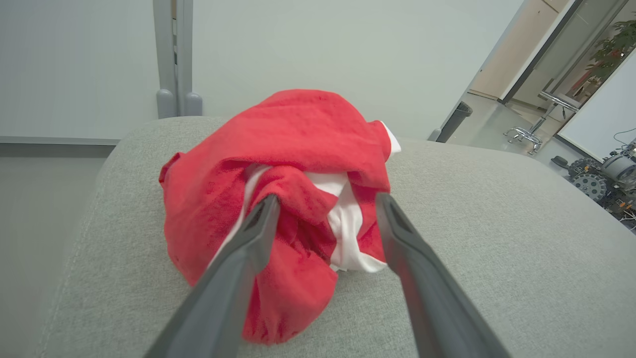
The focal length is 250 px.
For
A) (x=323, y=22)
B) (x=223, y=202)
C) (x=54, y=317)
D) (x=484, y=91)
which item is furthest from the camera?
(x=484, y=91)

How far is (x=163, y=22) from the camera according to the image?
527 mm

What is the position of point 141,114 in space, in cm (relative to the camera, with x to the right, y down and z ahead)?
(-46.8, -17.2, 63.9)

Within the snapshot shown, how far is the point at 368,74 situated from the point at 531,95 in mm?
4172

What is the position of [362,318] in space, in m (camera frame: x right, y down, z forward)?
(0.039, 0.118, 0.204)

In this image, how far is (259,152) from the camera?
4.87 inches

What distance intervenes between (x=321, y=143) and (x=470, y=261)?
0.864 feet

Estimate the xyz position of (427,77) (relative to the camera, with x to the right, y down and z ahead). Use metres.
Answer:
(0.393, -0.358, 0.858)

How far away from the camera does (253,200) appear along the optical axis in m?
0.121

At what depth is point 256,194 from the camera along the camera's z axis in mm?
121

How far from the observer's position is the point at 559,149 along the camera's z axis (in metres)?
2.579

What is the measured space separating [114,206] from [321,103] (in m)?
0.231

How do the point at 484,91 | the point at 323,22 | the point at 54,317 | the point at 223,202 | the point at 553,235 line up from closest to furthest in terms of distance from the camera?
the point at 223,202 → the point at 54,317 → the point at 553,235 → the point at 323,22 → the point at 484,91

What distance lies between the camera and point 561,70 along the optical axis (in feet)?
10.840

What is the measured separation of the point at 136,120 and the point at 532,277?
883 mm

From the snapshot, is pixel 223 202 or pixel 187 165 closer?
pixel 223 202

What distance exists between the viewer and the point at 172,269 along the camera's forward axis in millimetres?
195

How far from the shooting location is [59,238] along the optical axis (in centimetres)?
50.0

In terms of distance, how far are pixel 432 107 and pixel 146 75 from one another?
958 mm

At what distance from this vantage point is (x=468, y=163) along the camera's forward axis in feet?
1.684

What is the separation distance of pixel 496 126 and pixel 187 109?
113.97 inches
